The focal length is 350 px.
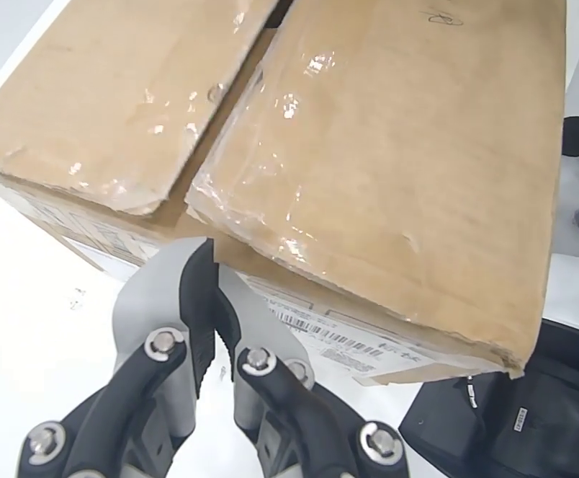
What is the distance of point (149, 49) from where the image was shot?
0.450 feet

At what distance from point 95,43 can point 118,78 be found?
0.083 ft

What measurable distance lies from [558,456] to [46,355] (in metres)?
0.781

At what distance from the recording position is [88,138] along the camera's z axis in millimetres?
122

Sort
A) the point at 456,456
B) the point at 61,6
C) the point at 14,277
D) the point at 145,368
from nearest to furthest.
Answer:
the point at 145,368 → the point at 14,277 → the point at 61,6 → the point at 456,456

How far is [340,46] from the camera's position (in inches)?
6.35

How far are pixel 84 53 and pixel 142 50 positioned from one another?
2.5 cm

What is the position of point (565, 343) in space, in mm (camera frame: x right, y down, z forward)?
(455, 173, 627)

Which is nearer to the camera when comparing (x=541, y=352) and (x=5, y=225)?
(x=5, y=225)

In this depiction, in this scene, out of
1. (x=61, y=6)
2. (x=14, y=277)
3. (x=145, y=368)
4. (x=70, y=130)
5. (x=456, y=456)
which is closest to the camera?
(x=145, y=368)

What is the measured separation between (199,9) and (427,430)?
2.284 feet

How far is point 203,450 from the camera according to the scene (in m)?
0.284

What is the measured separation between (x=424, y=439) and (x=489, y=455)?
0.393ft

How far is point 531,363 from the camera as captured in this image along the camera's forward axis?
675mm

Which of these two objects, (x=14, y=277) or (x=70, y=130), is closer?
(x=70, y=130)

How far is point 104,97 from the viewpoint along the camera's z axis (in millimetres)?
125

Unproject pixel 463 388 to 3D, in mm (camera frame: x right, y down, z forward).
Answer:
(311, 268, 658)

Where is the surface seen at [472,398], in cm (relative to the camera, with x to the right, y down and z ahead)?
(32.3, 28.2, 64.9)

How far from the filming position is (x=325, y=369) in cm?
30.7

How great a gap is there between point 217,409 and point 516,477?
0.589 m

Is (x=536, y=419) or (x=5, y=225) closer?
(x=5, y=225)

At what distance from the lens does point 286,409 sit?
0.241 feet

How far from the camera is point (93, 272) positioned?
0.324 metres
